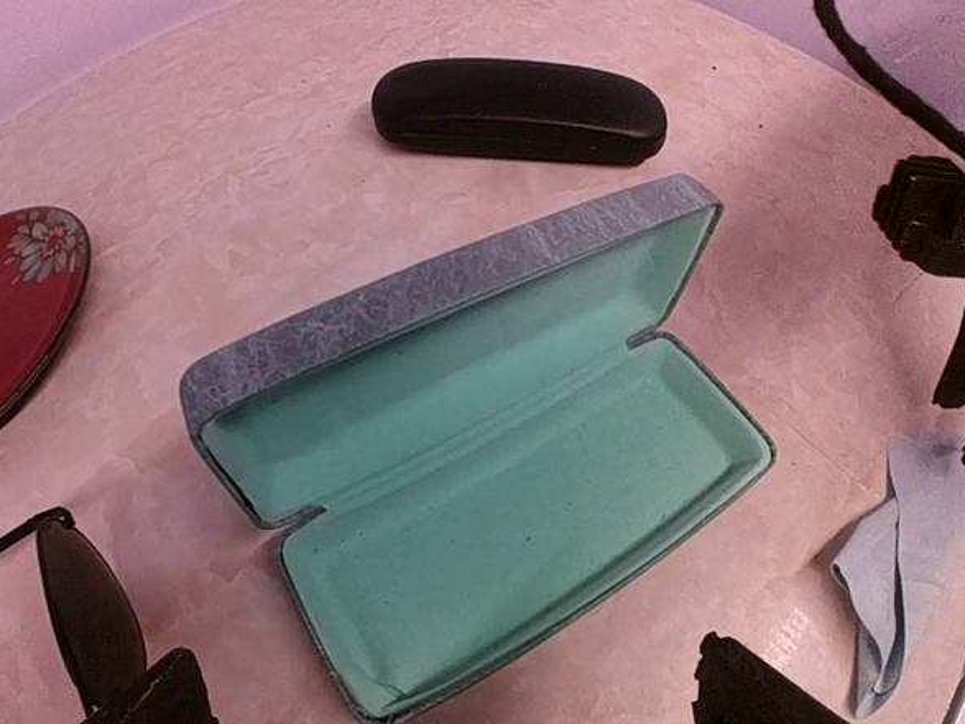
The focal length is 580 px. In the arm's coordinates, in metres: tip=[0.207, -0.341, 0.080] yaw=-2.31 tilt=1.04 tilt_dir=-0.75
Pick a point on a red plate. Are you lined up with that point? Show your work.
Red plate: at (0, 295)
Spot straight below the gripper: (449, 704)
Offset right in the image ≈ -0.231 m
Offset up in the image ≈ 0.169 m
Image right, in the arm's axes = (cos(yaw), sin(yaw)) = (cos(-2.31), sin(-2.31)) = (-0.674, -0.739)
Image up, in the arm's axes = (-sin(yaw), cos(yaw)) = (0.739, -0.674)
Move = offset right × image right + offset up × image up = -0.231 × (-0.674, -0.739) + 0.169 × (0.739, -0.674) = (0.281, 0.057) m
Target = tip + move = (0.207, -0.341) + (0.281, 0.057) = (0.488, -0.284) m
Distance to move = √(0.281² + 0.057²) = 0.287 m
Lined up (within 0.02 m)? 0.287 ≥ 0.02, so no
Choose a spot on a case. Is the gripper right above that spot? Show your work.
Case: at (474, 440)
Spot straight below the gripper: (449, 704)
Offset right in the image ≈ 0.009 m
Offset up in the image ≈ 0.082 m
Image right, in the arm's axes = (cos(yaw), sin(yaw)) = (cos(-2.31), sin(-2.31)) = (-0.674, -0.739)
Image up, in the arm's axes = (-sin(yaw), cos(yaw)) = (0.739, -0.674)
Move = offset right × image right + offset up × image up = 0.009 × (-0.674, -0.739) + 0.082 × (0.739, -0.674) = (0.055, -0.062) m
Target = tip + move = (0.207, -0.341) + (0.055, -0.062) = (0.262, -0.403) m
Distance to move = √(0.055² + (-0.062)²) = 0.083 m
Lined up (within 0.02 m)? 0.083 ≥ 0.02, so no
